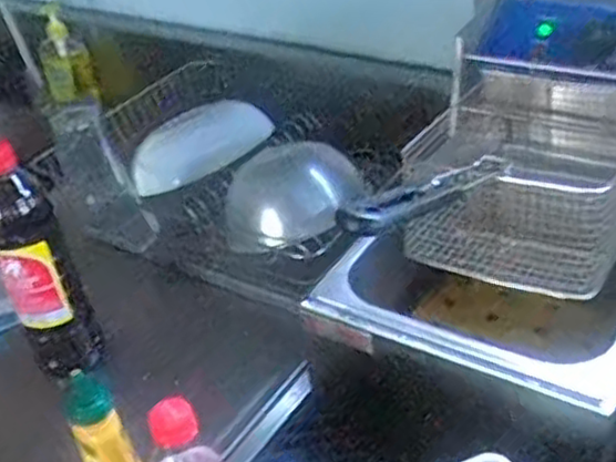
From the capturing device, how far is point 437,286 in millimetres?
823

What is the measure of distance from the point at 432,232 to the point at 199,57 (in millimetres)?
778

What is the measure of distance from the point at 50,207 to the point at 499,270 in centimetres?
63.4

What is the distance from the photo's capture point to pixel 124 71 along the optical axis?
54.25 inches

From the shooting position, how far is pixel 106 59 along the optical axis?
4.520 ft

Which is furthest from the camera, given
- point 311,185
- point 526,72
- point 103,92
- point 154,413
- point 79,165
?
point 103,92

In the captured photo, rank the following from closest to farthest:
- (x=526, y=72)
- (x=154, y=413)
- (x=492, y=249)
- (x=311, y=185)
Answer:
1. (x=154, y=413)
2. (x=492, y=249)
3. (x=526, y=72)
4. (x=311, y=185)

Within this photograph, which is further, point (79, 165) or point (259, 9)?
point (259, 9)

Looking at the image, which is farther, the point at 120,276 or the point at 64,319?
the point at 120,276

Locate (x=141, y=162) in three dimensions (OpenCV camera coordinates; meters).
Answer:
(-0.226, -0.093, 1.063)

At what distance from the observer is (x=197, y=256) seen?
95.9 cm

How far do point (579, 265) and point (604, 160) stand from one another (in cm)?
20.5

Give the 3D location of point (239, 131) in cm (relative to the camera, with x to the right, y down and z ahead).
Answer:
(-9.1, -13.3, 104.8)

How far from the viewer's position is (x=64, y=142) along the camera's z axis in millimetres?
992

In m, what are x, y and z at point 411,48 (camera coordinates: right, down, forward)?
(0.165, -0.290, 1.241)

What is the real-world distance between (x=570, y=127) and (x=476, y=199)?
217mm

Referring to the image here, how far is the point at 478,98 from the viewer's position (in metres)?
0.826

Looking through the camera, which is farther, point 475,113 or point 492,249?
point 475,113

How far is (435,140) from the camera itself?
2.700ft

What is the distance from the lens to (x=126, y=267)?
1.015m

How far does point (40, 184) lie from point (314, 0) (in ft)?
1.995

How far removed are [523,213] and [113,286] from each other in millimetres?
608

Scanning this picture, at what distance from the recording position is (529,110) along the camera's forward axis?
0.796 m
